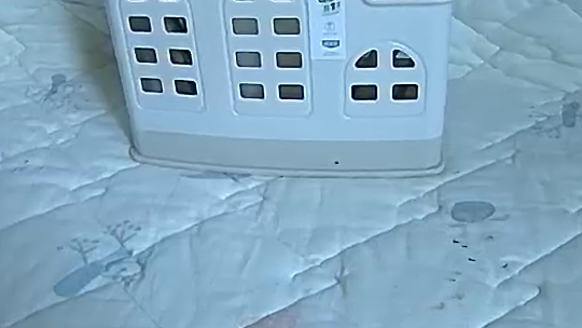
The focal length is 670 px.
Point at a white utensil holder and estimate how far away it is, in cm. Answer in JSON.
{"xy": [259, 41], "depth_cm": 34.7}
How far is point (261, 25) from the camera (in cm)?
34.1
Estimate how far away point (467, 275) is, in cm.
30.5
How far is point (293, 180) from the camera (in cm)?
37.8
